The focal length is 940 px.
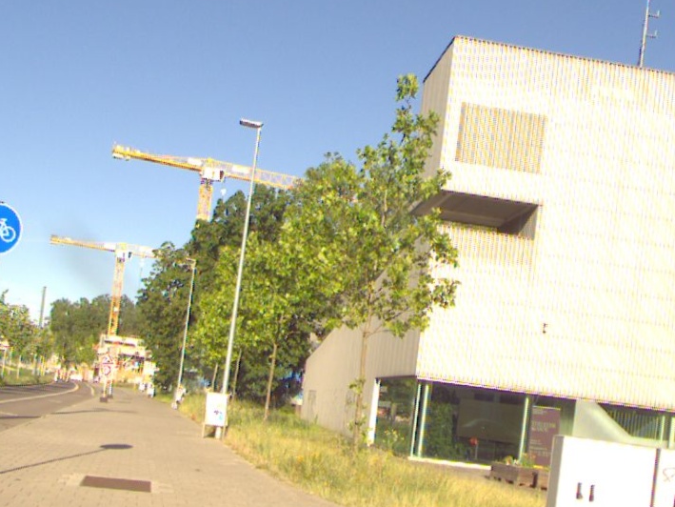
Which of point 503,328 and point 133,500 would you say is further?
point 503,328

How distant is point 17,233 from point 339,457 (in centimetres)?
716

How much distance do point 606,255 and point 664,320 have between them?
2882 millimetres

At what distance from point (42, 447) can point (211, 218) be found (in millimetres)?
51959

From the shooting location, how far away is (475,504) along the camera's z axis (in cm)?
1480

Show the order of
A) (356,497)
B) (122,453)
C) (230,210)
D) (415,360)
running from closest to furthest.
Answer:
(356,497) < (122,453) < (415,360) < (230,210)

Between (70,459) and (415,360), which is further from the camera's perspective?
(415,360)

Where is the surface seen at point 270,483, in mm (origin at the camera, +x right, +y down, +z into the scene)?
(-1067, 3536, 14711)

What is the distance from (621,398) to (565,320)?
313cm

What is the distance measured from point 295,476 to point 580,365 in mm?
18095

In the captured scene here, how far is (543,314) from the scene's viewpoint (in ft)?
103

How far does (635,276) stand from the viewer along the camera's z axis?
3195 centimetres

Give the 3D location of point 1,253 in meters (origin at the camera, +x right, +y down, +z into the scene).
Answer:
(-3.99, 0.01, 11.15)

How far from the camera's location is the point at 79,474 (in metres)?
12.9

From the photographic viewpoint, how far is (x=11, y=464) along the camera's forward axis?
13309 mm

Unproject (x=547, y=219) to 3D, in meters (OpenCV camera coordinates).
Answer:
(6.95, -1.01, 31.77)

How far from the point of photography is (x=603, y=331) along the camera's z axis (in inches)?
1243

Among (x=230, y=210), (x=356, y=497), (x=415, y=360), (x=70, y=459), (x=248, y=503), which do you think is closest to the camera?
(x=248, y=503)

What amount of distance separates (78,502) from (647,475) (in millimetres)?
6632

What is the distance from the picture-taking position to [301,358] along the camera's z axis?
76262 mm

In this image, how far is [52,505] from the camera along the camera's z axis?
9706mm

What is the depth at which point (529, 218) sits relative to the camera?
1284 inches

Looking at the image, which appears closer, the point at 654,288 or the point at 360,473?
the point at 360,473
